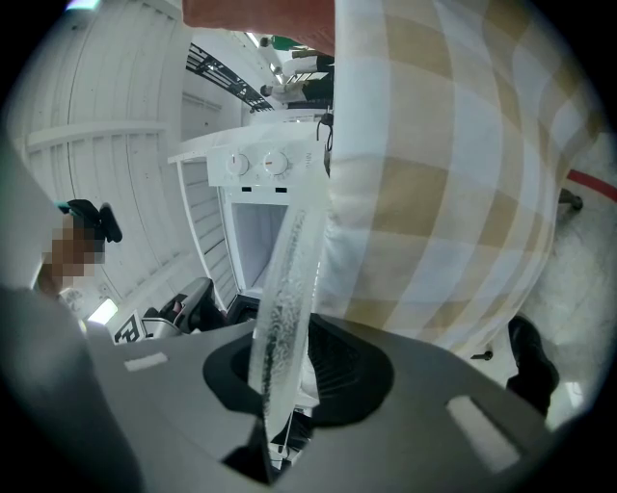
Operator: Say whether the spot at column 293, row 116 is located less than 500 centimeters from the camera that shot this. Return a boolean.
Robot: true
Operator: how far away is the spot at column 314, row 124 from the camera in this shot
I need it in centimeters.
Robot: approx. 96.9 centimeters
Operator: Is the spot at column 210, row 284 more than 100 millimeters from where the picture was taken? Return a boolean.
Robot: true
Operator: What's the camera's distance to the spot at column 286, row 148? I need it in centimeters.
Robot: approx. 21.7 centimeters
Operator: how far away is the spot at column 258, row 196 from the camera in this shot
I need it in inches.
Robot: approx. 11.7 inches
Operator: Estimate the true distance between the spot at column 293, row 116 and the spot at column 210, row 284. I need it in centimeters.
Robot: approx. 340.4 centimeters
